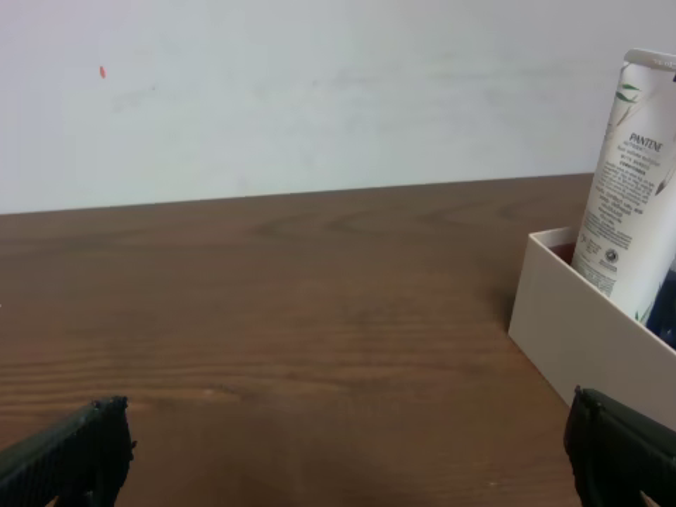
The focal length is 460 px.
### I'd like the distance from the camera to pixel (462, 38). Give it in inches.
21.4 inches

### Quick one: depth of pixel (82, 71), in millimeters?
519 millimeters

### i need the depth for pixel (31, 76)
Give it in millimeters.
516 millimeters

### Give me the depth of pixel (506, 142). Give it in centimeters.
61.6 centimeters

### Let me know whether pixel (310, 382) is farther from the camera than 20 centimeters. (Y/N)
Y

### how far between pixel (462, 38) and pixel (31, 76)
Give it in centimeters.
50.1 centimeters

